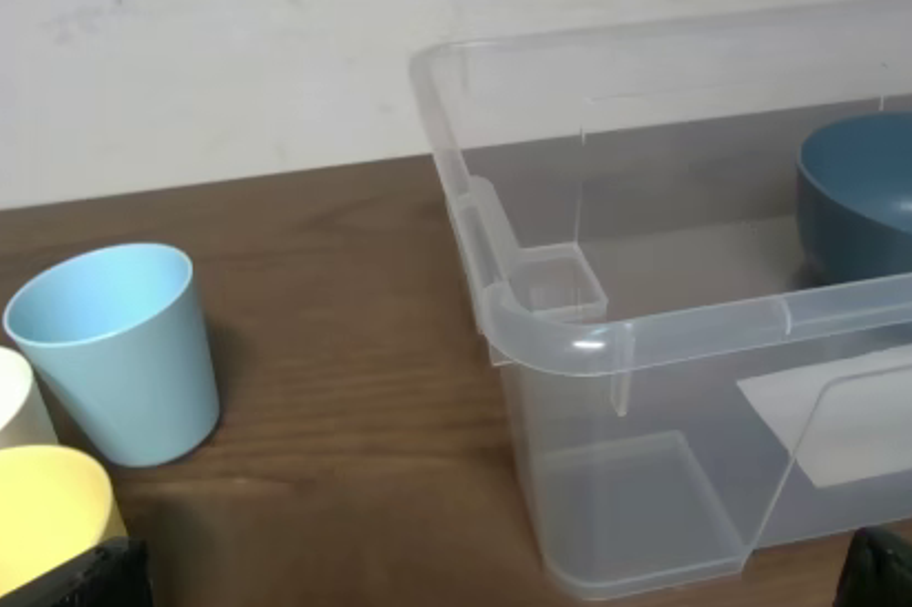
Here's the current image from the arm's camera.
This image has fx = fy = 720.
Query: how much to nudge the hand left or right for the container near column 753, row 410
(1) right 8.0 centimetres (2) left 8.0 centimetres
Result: (1) right 8.0 centimetres
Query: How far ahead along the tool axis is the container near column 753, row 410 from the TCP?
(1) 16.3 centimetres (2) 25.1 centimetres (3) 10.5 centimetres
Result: (3) 10.5 centimetres
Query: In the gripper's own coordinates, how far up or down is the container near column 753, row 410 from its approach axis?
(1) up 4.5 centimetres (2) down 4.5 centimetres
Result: (2) down 4.5 centimetres
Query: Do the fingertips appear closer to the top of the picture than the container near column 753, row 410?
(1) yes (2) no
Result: (2) no
